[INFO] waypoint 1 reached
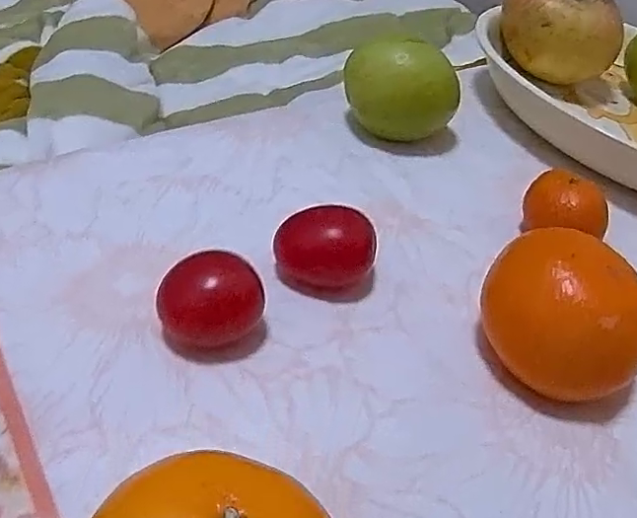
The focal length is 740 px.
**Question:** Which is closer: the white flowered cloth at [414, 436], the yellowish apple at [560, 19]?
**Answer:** white flowered cloth

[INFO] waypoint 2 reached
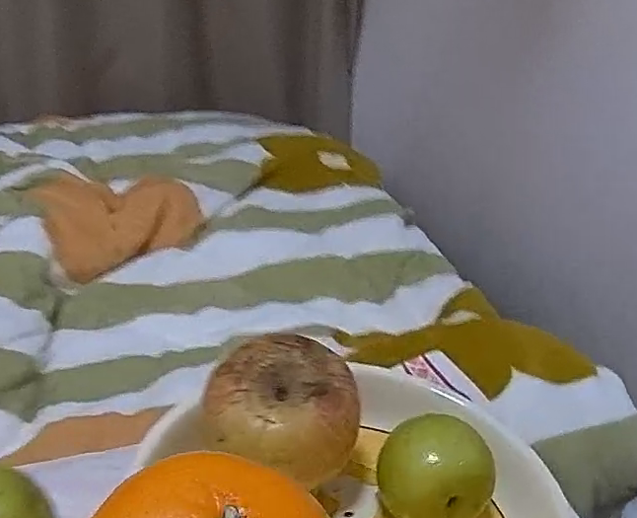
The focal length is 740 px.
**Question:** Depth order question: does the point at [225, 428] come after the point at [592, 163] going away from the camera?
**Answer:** No

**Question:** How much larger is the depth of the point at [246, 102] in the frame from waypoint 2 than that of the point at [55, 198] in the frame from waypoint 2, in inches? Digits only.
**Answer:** 25.7

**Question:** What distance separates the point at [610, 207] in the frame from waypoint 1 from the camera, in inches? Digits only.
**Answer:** 13.1

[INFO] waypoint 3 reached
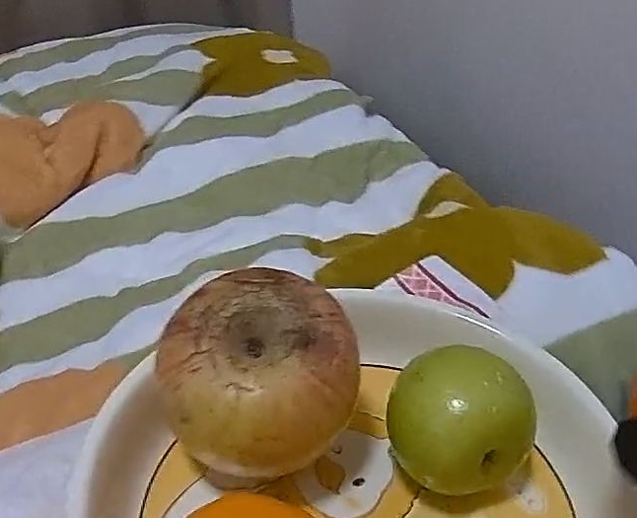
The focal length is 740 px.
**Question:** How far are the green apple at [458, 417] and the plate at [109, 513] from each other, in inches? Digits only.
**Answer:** 4.9

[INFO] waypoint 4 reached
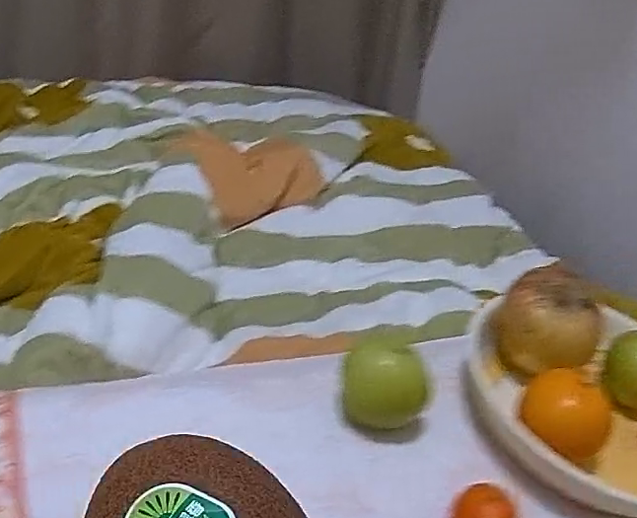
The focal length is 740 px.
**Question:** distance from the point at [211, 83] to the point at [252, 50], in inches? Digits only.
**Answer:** 8.1

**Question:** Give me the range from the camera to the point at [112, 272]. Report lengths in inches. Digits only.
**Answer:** 28.2

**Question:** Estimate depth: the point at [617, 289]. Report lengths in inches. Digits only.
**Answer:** 44.0

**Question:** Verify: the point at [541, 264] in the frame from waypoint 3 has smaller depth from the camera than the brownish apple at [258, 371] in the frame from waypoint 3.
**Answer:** No

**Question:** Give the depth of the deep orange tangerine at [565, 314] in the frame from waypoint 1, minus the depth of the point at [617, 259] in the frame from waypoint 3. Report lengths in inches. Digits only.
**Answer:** -13.3

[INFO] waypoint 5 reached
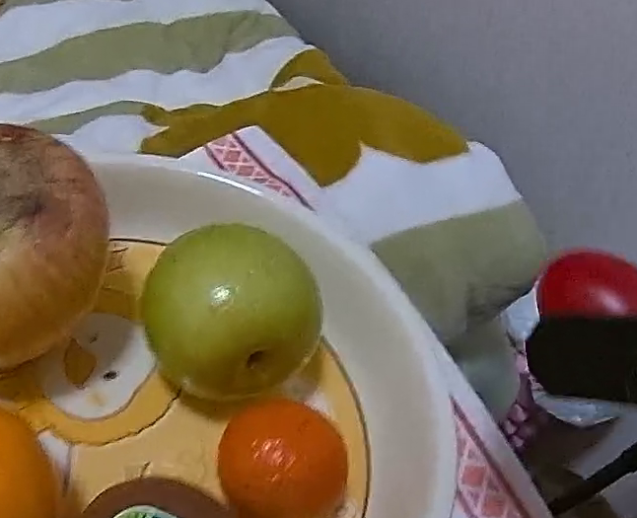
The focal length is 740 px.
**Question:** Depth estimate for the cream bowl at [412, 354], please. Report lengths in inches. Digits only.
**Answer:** 9.0

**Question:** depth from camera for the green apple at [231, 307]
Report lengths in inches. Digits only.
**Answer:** 8.1

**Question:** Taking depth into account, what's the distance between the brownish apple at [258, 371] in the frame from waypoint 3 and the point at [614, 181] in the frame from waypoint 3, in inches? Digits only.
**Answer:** 26.8

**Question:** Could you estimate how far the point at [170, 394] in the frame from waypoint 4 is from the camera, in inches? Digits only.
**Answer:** 15.8

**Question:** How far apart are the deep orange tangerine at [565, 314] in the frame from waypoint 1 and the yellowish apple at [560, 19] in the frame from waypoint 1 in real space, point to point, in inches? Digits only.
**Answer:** 8.9

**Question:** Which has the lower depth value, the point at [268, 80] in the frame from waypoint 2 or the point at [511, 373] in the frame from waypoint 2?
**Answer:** point at [511, 373] in the frame from waypoint 2

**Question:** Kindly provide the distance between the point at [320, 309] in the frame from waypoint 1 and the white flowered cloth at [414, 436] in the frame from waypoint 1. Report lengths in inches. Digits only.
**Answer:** 2.3

